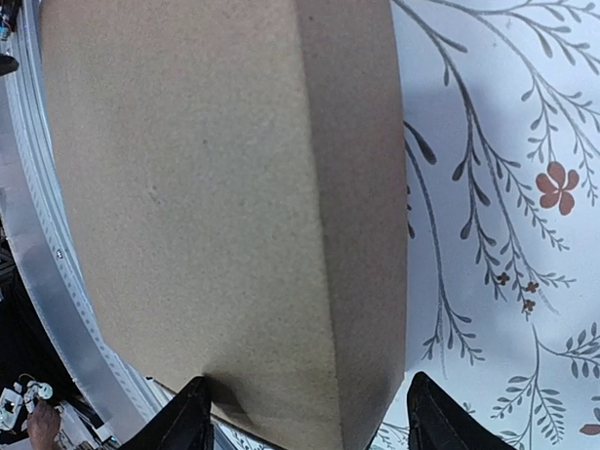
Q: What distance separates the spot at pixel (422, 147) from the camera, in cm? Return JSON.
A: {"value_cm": 9.0}
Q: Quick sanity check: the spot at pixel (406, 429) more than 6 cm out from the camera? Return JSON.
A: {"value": true}
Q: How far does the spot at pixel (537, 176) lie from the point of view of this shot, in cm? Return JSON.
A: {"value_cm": 7.5}
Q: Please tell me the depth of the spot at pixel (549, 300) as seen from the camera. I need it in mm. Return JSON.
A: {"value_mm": 81}
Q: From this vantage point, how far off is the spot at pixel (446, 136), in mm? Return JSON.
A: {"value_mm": 86}
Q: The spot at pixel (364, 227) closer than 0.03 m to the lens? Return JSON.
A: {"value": false}
